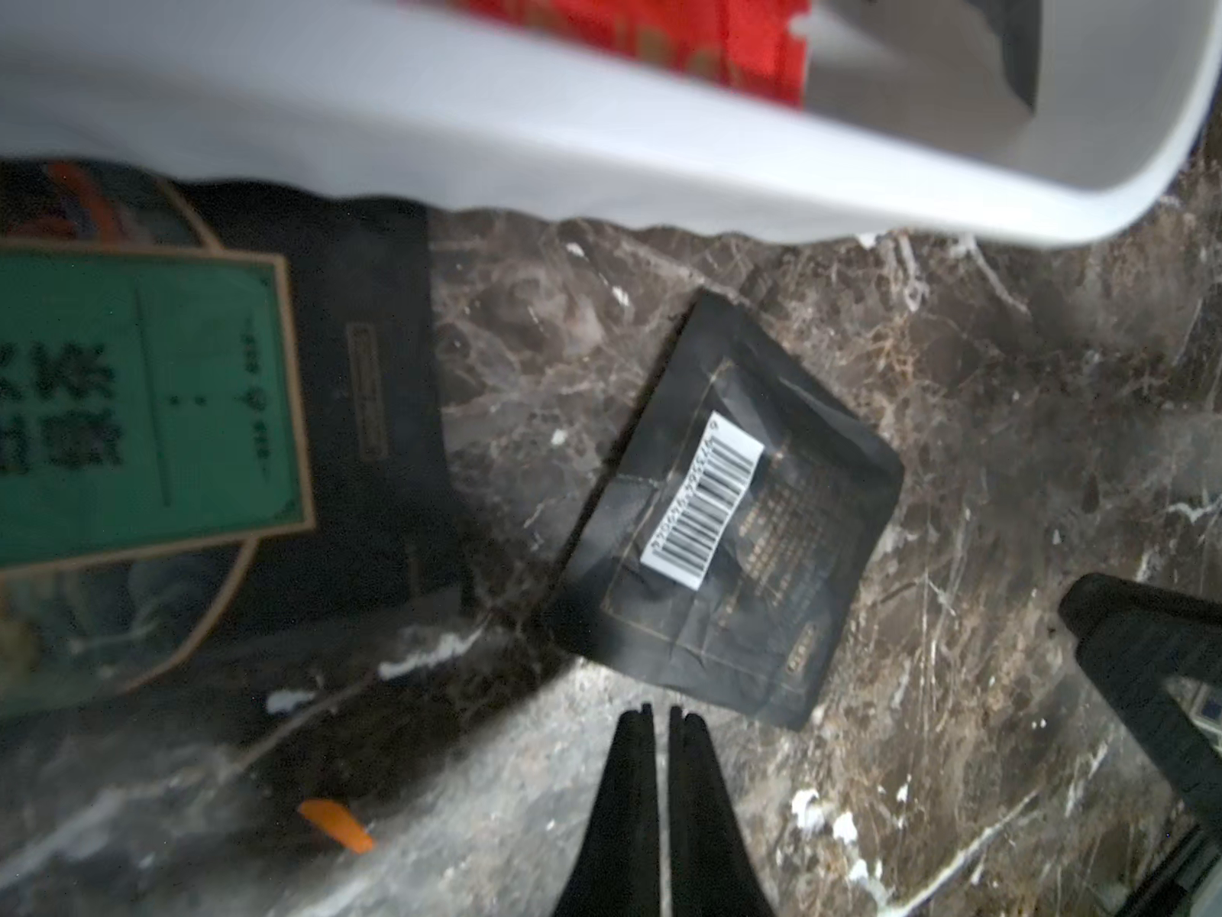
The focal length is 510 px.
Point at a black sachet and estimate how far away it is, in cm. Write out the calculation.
Location: (722, 510)
Opposite edges: (667, 686), (809, 374)
Size in pixels = √((809 − 667)² + (686 − 374)²) = 343 px
Actual size ≈ 8.0 cm
Distance = focal length × actual size ÷ size in pixels = 510 × 8.0 ÷ 343 = 11.9 cm
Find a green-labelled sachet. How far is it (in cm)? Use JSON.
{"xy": [130, 406], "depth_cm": 6.5}
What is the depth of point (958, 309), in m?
0.162
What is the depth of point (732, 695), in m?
0.132
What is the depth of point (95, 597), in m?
0.065
